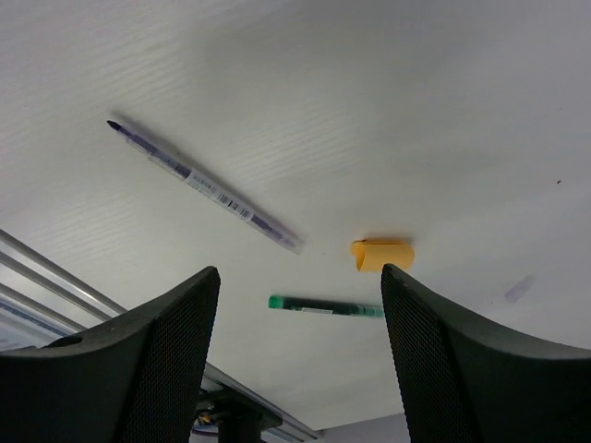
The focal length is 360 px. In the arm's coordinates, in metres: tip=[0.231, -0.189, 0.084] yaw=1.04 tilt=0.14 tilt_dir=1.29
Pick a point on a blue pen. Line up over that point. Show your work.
Blue pen: pixel (191, 175)
Spot straight below the gripper: (278, 153)
Error right in the picture ≈ -0.048 m
Error up in the picture ≈ -0.006 m
Picture right, in the arm's axes = (cos(yaw), sin(yaw)) = (cos(1.04), sin(1.04)) = (0.506, 0.862)
Picture up, in the arm's axes = (-sin(yaw), cos(yaw)) = (-0.862, 0.506)
Move = error right × picture right + error up × picture up = -0.048 × (0.506, 0.862) + (-0.006) × (-0.862, 0.506) = (-0.019, -0.044) m
New position = tip + move = (0.231, -0.189) + (-0.019, -0.044) = (0.212, -0.233) m
Length of the move = √((-0.019)² + (-0.044)²) = 0.048 m
Lined up to begin with (within 0.02 m)? 0.048 ≥ 0.02, so no
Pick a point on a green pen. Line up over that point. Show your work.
Green pen: pixel (278, 302)
Spot straight below the gripper: (278, 153)
Error right in the picture ≈ -0.008 m
Error up in the picture ≈ -0.154 m
Picture right, in the arm's axes = (cos(yaw), sin(yaw)) = (cos(1.04), sin(1.04)) = (0.506, 0.862)
Picture up, in the arm's axes = (-sin(yaw), cos(yaw)) = (-0.862, 0.506)
Move = error right × picture right + error up × picture up = -0.008 × (0.506, 0.862) + (-0.154) × (-0.862, 0.506) = (0.129, -0.085) m
New position = tip + move = (0.231, -0.189) + (0.129, -0.085) = (0.360, -0.274) m
Length of the move = √(0.129² + (-0.085)²) = 0.154 m
Lined up to begin with (within 0.02 m)? 0.154 ≥ 0.02, so no
